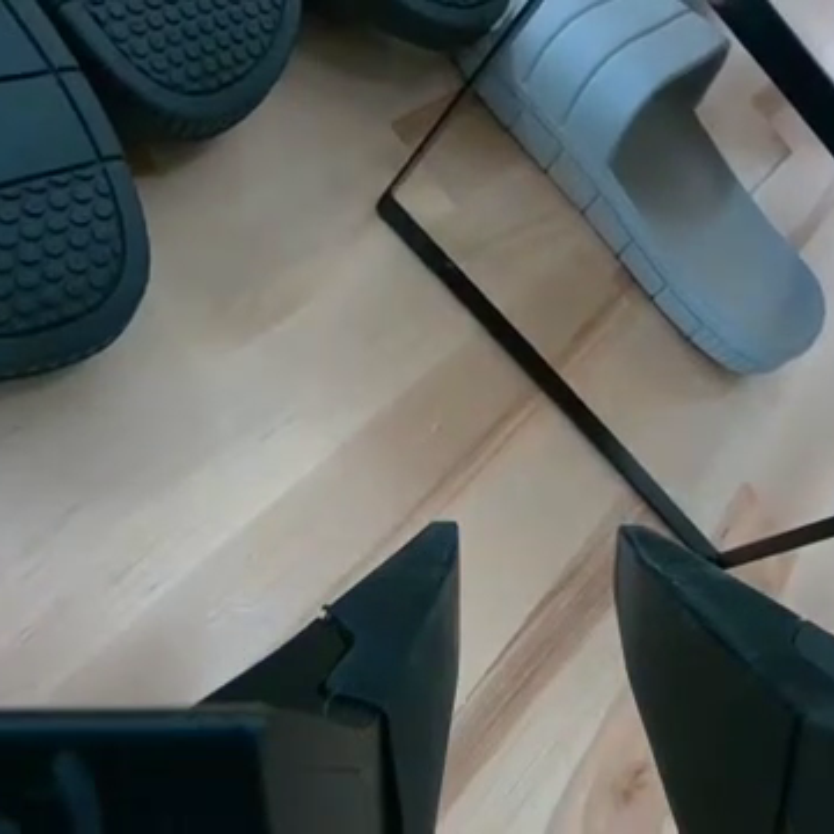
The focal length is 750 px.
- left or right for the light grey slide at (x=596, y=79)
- right
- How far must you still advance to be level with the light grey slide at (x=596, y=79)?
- 242 mm
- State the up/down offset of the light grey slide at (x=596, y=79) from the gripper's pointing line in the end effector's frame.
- up by 84 mm
